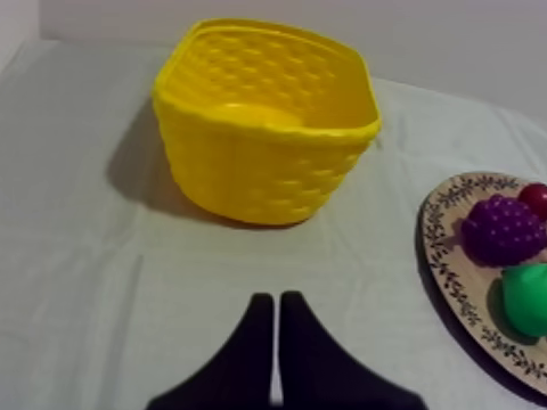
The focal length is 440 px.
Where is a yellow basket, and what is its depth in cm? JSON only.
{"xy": [267, 107], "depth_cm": 54.4}
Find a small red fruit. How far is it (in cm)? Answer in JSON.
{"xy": [538, 196], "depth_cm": 45.2}
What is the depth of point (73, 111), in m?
0.491
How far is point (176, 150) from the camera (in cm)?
35.8
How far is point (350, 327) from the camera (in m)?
0.340
